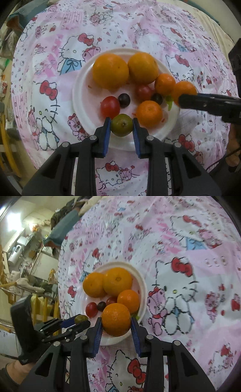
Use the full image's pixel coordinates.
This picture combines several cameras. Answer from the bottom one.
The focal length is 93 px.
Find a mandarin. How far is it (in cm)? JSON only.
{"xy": [116, 319], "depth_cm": 10.9}
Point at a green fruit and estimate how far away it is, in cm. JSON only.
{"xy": [80, 319], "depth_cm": 18.6}
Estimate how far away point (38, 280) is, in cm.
165.0
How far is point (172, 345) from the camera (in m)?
0.063
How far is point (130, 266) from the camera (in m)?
0.191
